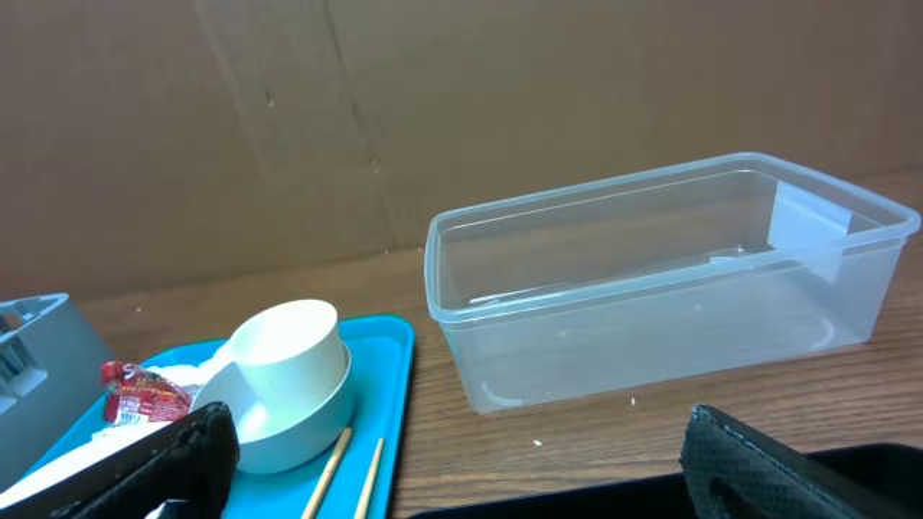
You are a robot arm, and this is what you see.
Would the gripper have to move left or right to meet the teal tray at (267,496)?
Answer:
left
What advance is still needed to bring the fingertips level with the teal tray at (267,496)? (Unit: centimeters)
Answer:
~14.7 centimeters
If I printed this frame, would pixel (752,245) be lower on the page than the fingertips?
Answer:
no
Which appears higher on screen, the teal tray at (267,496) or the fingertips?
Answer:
the fingertips
